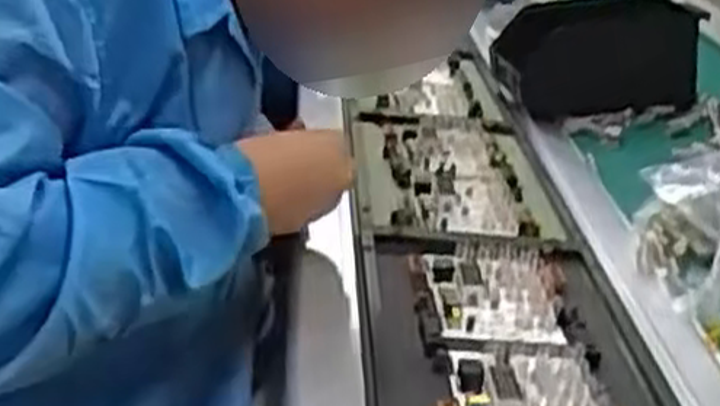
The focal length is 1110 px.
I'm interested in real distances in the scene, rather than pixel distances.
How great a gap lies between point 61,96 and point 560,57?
745mm

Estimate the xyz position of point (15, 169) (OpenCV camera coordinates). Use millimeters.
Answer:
(-212, -21, 707)

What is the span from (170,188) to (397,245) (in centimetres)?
23.1

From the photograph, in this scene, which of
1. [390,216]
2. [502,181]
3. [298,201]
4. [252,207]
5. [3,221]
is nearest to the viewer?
[3,221]

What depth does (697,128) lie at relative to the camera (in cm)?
123.0

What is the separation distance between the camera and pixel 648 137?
1228 millimetres

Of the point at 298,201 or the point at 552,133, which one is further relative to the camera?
the point at 552,133

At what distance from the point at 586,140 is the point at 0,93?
72.9cm

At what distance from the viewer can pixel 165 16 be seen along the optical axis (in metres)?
0.730

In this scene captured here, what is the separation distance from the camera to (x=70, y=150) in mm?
723

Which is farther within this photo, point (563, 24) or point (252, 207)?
point (563, 24)

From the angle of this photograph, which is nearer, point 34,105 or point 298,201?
point 34,105

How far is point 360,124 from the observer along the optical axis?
46.86 inches

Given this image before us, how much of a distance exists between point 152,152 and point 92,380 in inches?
6.80

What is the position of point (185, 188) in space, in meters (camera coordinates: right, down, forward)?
(-0.115, -0.010, 0.749)

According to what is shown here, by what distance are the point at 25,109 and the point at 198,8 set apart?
0.151 meters

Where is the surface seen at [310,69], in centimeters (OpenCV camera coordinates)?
(-6.4, -17.4, 145.6)

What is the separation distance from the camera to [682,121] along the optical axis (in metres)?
1.240

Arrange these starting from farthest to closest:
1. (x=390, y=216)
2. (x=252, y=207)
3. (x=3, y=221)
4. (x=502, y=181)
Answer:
(x=502, y=181)
(x=390, y=216)
(x=252, y=207)
(x=3, y=221)

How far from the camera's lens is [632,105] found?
1.296 meters

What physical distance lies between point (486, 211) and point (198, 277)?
336mm

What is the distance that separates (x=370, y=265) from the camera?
0.879 m

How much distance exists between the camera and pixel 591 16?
4.422ft
